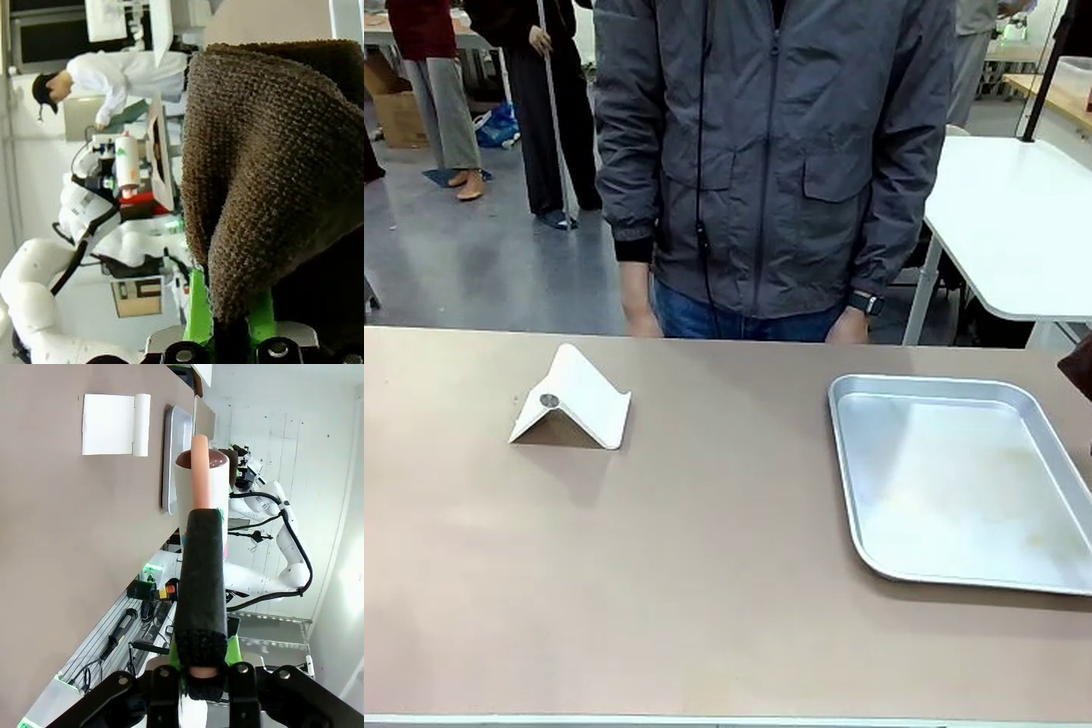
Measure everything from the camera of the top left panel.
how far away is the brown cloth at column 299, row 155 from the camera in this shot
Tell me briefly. Roughly 0.12 metres from the viewpoint.
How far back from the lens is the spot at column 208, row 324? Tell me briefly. That's 0.13 metres.
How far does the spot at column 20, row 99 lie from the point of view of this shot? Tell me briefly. Close to 6.09 metres.
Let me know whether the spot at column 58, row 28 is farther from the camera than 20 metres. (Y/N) N
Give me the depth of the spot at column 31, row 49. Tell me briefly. It's about 6.21 metres away.
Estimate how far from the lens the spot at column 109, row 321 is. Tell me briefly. Somewhere near 5.77 metres.
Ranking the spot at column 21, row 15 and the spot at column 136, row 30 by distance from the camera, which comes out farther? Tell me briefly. The spot at column 21, row 15, by depth.
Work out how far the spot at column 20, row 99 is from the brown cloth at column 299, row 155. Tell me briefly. Around 6.42 metres.
